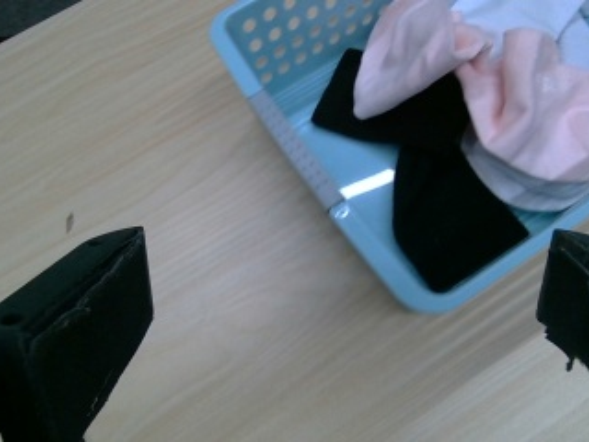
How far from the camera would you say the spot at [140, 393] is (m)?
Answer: 0.251m.
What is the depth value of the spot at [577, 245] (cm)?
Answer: 7.6cm.
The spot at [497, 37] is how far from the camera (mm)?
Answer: 264mm.
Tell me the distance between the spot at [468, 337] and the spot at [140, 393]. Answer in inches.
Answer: 8.0in.
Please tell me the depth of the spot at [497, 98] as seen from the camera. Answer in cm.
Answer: 23.2cm.
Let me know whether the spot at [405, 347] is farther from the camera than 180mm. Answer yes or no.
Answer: Yes.
